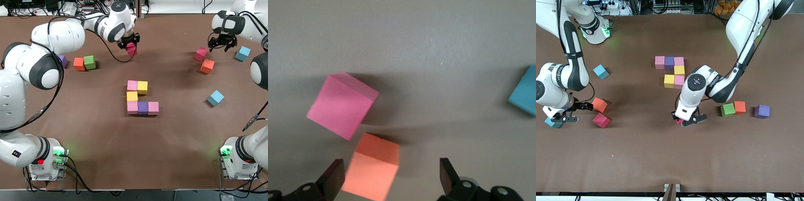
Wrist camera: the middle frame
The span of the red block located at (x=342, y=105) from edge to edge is 5.9 cm.
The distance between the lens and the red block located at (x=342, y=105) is 19.2 cm.
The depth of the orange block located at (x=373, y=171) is 21.4 cm.
